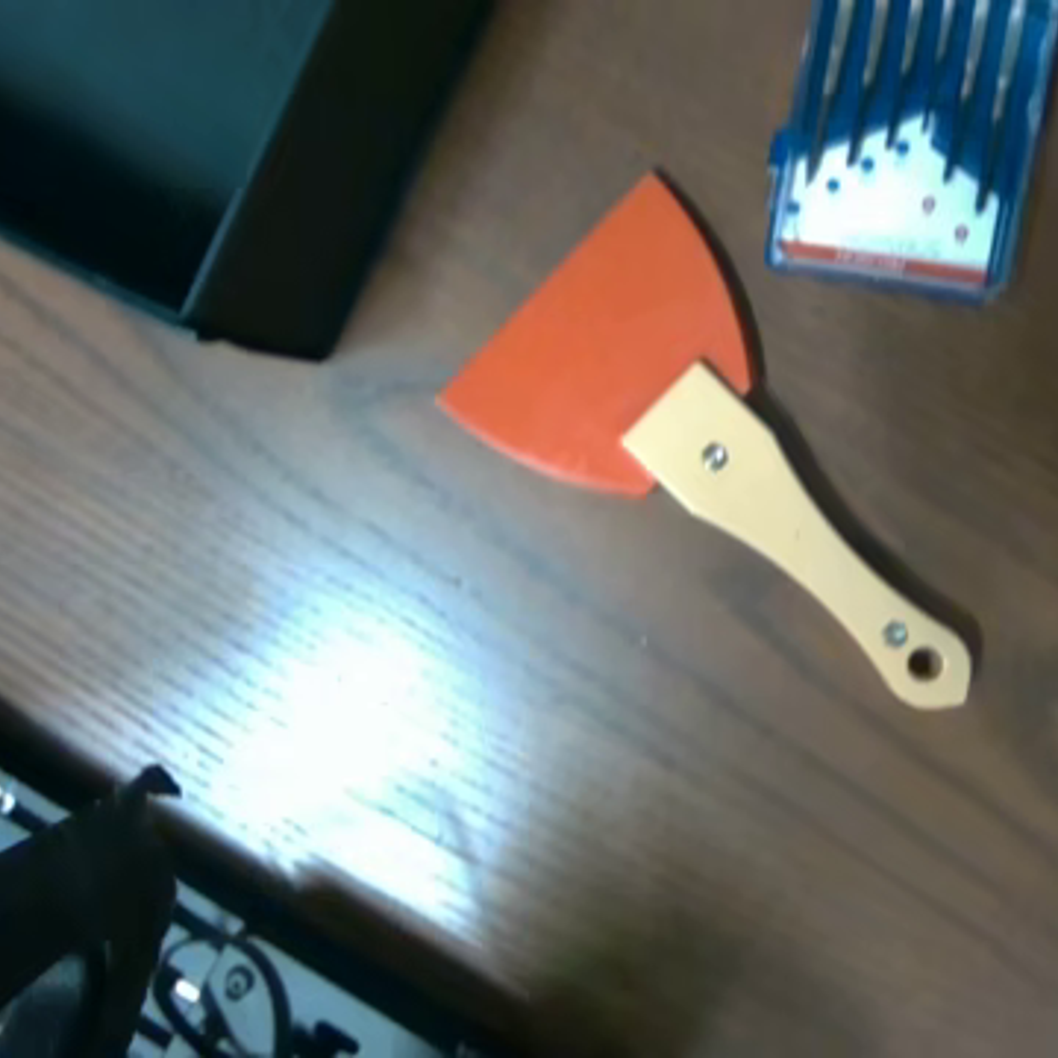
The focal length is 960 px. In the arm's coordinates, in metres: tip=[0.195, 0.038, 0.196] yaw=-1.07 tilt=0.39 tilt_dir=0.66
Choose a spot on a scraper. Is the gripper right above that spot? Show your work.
Scraper: pixel (601, 392)
Going straight down, the gripper lands at: (660, 604)
Gap right in the picture ≈ -0.018 m
Gap up in the picture ≈ 0.067 m
Picture right, in the arm's axes = (cos(yaw), sin(yaw)) = (cos(-1.07), sin(-1.07)) = (0.480, -0.877)
Picture up, in the arm's axes = (-sin(yaw), cos(yaw)) = (0.877, 0.480)
Move = gap right * picture right + gap up * picture up = -0.018 * (0.480, -0.877) + 0.067 * (0.877, 0.480) = (0.050, 0.048) m
New position = tip + move = (0.195, 0.038) + (0.050, 0.048) = (0.245, 0.086) m
Distance to move = sqrt(0.050^2 + 0.048^2) = 0.069 m
Lined up (within 0.02 m)? 0.069 >= 0.02, so no
